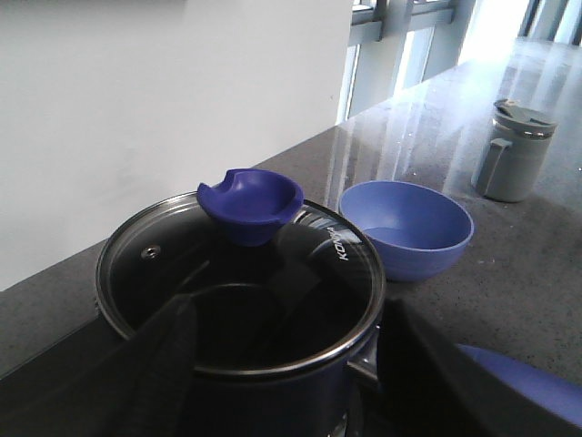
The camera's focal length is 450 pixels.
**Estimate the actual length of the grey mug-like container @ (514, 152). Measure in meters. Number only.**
0.139

